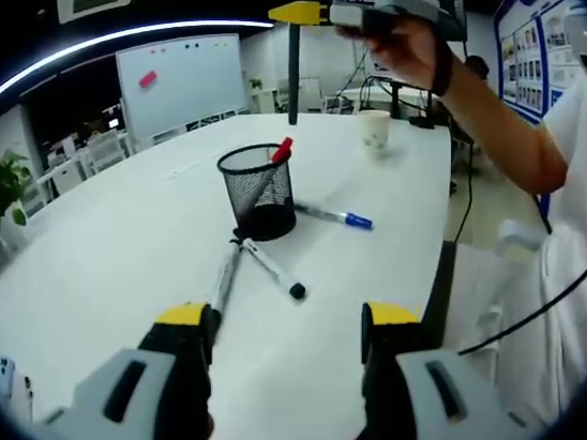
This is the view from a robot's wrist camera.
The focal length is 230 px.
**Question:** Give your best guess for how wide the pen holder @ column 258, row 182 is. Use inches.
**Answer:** Around 2.9 inches across.

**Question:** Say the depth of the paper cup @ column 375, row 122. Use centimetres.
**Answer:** Looks like 41.2 centimetres.

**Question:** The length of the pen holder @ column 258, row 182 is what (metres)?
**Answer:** Roughly 0.128 metres at its longest.

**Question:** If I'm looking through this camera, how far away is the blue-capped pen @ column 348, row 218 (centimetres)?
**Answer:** Maybe 27.4 centimetres.

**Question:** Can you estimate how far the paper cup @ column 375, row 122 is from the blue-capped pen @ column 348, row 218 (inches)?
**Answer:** It comes to 9.7 inches.

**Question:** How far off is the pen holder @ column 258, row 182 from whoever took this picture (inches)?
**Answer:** Looks like 9.3 inches.

